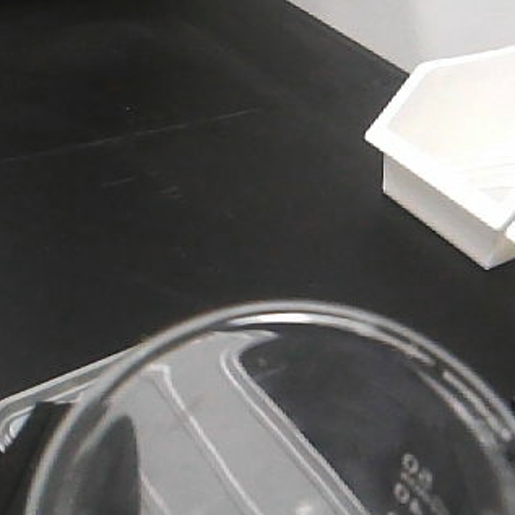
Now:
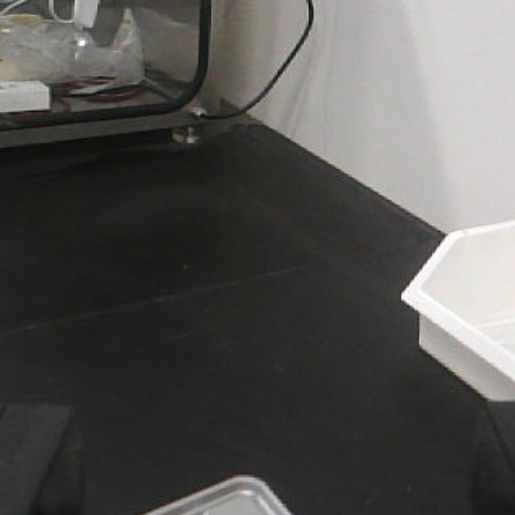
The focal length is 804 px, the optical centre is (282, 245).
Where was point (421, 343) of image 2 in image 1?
[385, 188]
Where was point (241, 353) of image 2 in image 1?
[188, 200]
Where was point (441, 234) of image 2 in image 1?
[409, 74]
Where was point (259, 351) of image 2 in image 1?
[208, 198]
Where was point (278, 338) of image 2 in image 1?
[230, 184]
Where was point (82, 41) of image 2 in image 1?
out of view
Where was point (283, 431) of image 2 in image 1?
[234, 280]
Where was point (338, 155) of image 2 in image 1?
out of view
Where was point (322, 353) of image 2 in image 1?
[278, 200]
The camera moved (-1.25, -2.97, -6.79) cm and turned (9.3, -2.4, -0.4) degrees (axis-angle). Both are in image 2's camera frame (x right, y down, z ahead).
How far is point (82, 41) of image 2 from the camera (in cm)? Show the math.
In image 1: out of view, so can't triangulate
Depth by eye ≈ 117.0 cm
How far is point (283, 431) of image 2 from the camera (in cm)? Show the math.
In image 1: (234, 280)
Lens distortion: small
Without the rotation = (234, 280) rotated by (-9.3, 2.4, 0.4) degrees = (266, 412)
Parallax in y = 412 − 431 = -19 px
Pixels from centre = 412 − 245 = 167 px
Depth = (focal length × move down − pixels from centre × move ahead) ÷ parallax = (804 × (-2.97) − 167 × (-6.79)) ÷ (-19) = (-2387.88 − (-1133.93)) ÷ (-19) = -1253.95 ÷ (-19) = 66.0 cm
